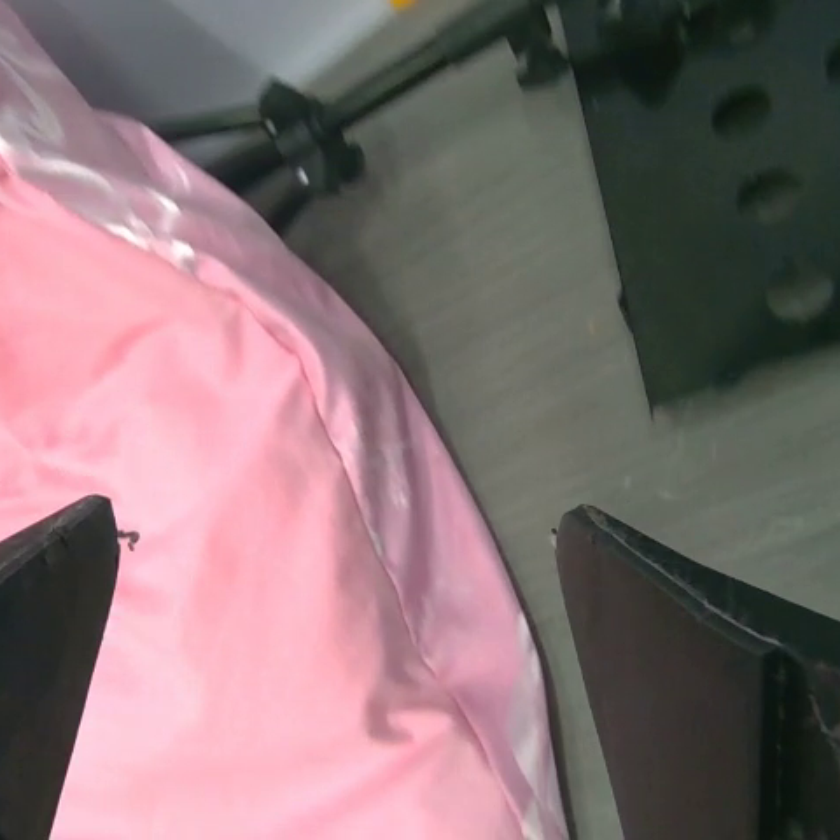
- fingertips to the pillowcase seen at (196, 510), forward component along the approach axis only? Tell me briefly.
- Around 12.9 cm to go.
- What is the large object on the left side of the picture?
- It is a piece of shiny pink fabric, perhaps a pillowcase or cushion cover.
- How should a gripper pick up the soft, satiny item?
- Pinch a fold or edge gently.
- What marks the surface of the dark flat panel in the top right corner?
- Round holes or dimples
- Left/right offset of the pillowcase seen at (196, 510) with respect to the end effector? Tell me briefly.
- Probably 7.2 cm to the left.
